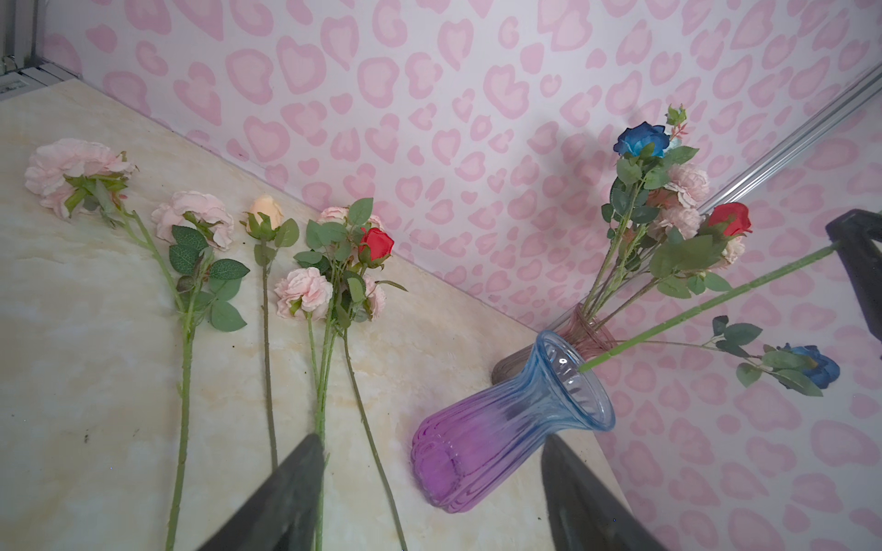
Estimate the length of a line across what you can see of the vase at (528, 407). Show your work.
Real span ~ 22.9 cm
Opposite edges: (414, 472), (591, 372)
Span in the image = sqrt((591 - 414)**2 + (472 - 372)**2) = 203 px
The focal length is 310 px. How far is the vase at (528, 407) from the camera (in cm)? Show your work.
Distance from the camera = focal length * real span / span in the image = 310 * 22.9 / 203 = 35.0 cm
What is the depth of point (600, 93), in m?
0.589
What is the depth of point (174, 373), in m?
0.284
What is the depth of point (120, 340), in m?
0.273
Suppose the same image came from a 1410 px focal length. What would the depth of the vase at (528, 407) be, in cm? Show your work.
Distance from the camera = focal length * real span / span in the image = 1410 * 22.9 / 203 = 159.1 cm
